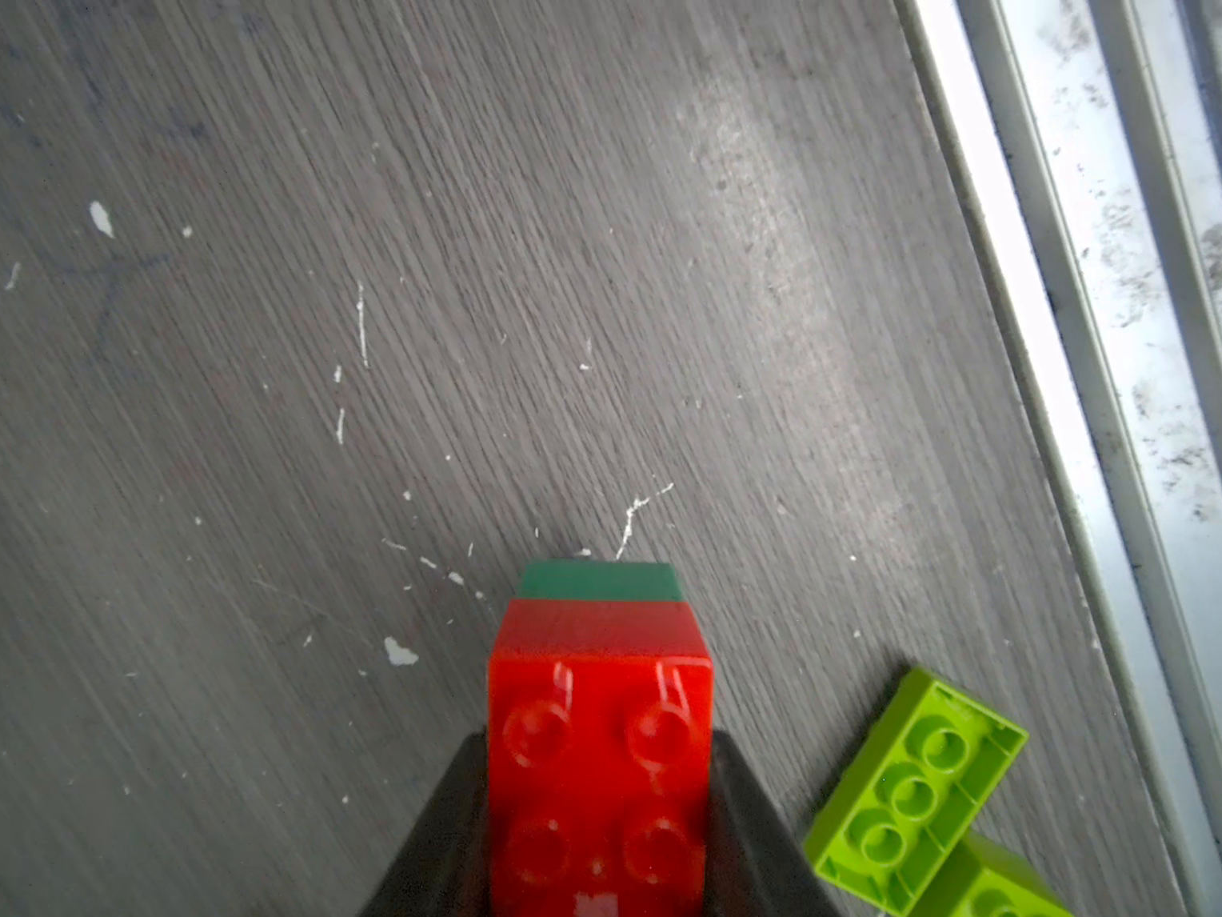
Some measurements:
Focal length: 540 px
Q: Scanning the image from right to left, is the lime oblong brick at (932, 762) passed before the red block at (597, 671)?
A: yes
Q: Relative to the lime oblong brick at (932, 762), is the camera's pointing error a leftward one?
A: yes
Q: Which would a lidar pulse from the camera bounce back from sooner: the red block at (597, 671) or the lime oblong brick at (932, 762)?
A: the red block
